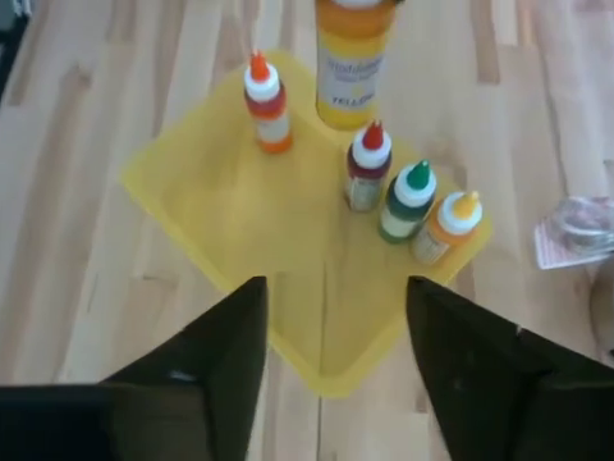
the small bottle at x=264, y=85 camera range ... 33 centimeters.
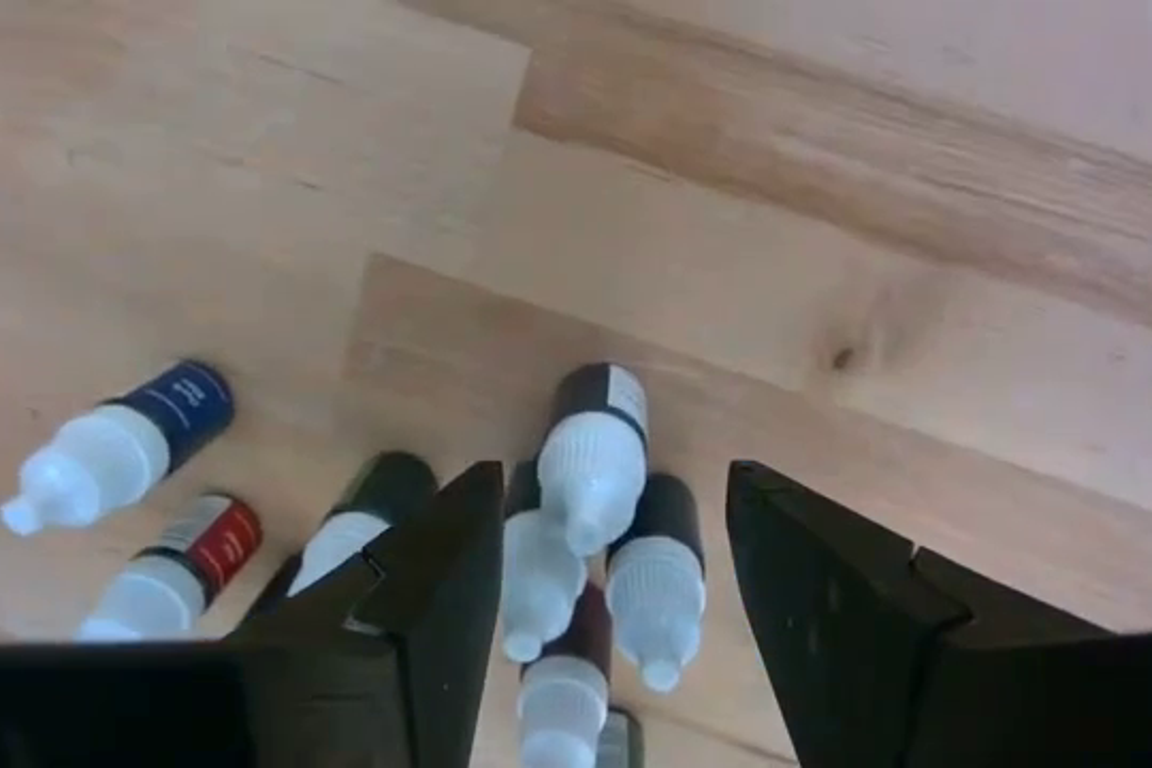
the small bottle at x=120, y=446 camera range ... 12 centimeters.
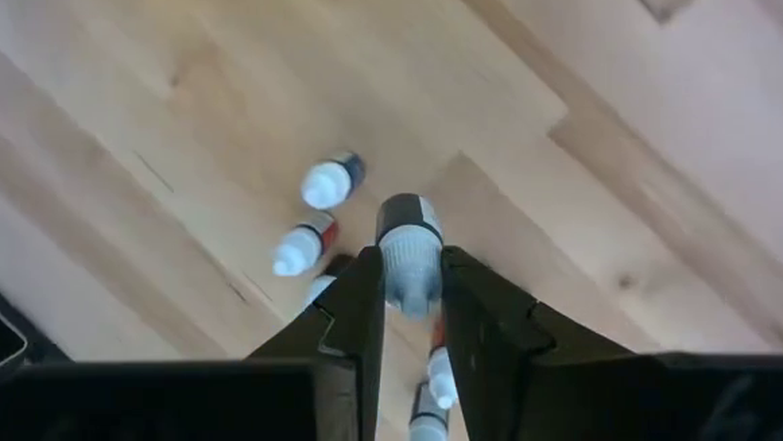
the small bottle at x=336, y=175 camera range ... 17 centimeters.
